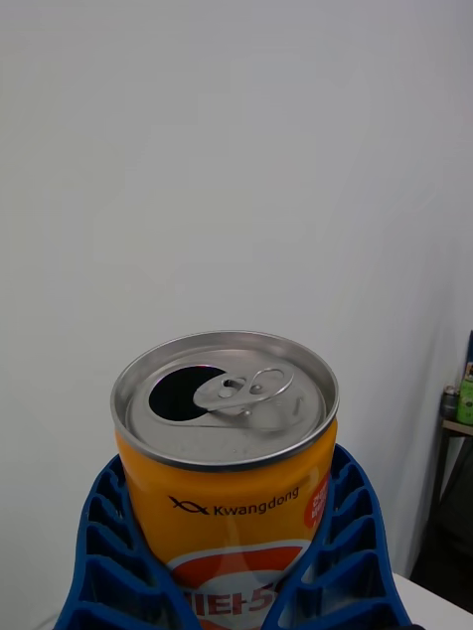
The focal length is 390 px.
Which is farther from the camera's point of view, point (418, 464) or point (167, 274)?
point (418, 464)

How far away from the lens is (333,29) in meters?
0.448

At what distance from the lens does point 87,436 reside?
1.006ft

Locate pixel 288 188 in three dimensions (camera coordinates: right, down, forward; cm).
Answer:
(5.7, -13.9, 42.8)

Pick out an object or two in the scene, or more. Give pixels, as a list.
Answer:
- can (230, 465)

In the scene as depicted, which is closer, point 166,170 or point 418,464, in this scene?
point 166,170

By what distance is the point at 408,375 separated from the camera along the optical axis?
78.0 centimetres

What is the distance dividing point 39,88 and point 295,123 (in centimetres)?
26.6

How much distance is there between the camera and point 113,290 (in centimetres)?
30.3

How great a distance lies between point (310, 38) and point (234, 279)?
277mm

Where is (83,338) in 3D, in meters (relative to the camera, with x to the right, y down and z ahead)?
(-0.115, 0.018, 0.293)

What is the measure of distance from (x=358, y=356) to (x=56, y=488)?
458mm

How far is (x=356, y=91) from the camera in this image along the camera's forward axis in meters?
0.497

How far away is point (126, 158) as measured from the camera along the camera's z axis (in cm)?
29.2

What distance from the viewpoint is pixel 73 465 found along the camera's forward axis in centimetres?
30.2

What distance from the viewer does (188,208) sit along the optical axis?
13.33 inches

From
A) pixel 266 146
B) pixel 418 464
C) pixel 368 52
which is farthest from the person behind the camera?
pixel 418 464
